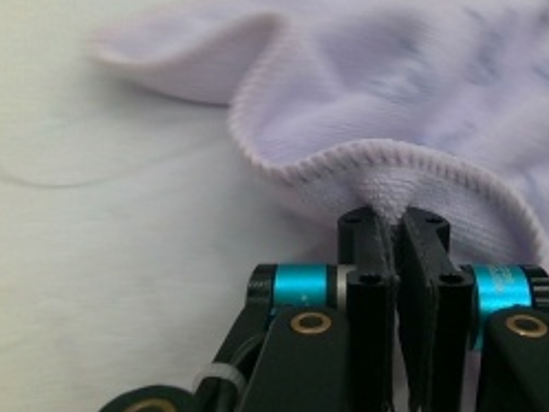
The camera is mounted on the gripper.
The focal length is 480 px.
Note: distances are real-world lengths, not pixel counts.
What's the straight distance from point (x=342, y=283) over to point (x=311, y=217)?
29 mm

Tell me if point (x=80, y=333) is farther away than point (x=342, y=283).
Yes

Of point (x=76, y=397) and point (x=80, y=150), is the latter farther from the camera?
Yes

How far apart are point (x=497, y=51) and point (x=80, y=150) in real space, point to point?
132 mm

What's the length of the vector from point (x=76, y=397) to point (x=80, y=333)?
14 mm

